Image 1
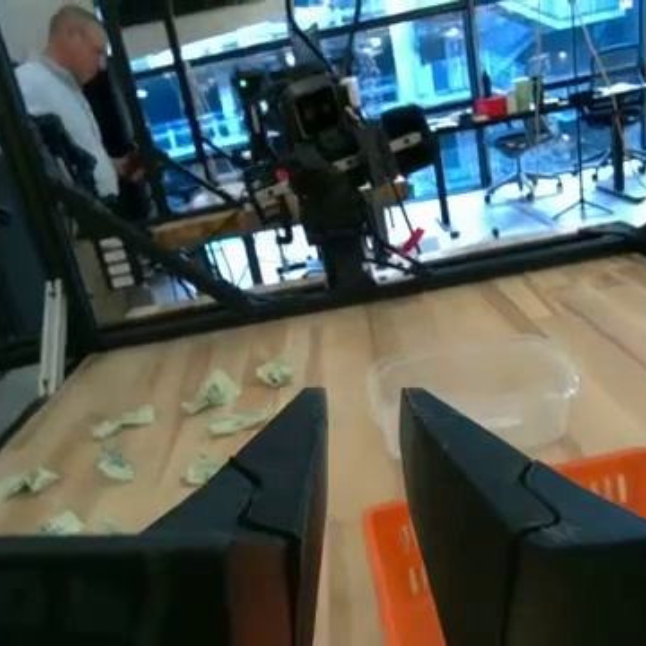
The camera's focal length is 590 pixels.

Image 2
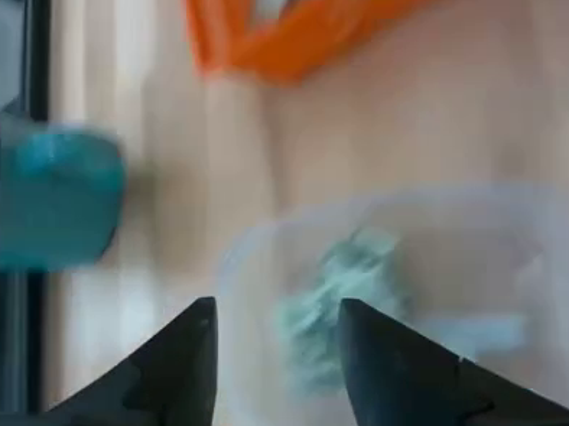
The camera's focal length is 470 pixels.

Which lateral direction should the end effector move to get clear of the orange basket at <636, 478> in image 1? Left.
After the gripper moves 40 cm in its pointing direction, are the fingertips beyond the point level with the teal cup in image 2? Yep.
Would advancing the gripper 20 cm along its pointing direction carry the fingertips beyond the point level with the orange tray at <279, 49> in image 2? Yep.
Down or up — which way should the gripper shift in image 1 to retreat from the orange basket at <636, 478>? Up.
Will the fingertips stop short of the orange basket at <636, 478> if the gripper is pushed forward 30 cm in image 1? Nope.
